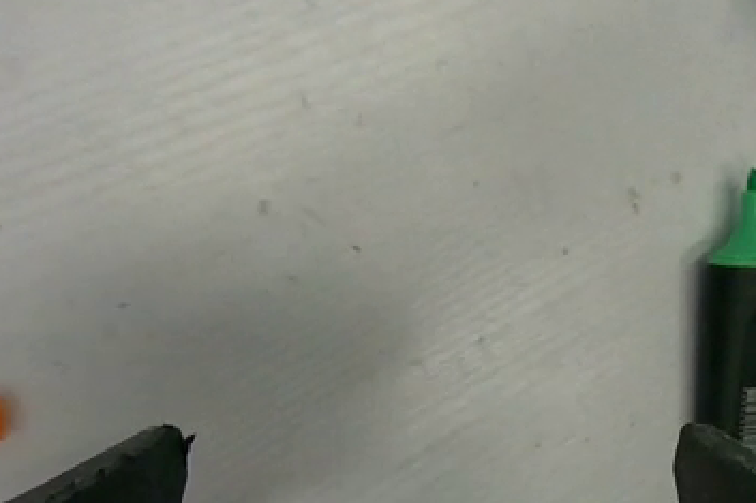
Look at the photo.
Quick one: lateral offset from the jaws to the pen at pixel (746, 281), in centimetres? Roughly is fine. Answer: right 8 centimetres
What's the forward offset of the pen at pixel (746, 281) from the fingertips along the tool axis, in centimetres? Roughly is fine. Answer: approx. 8 centimetres
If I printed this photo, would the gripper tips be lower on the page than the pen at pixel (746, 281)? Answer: yes
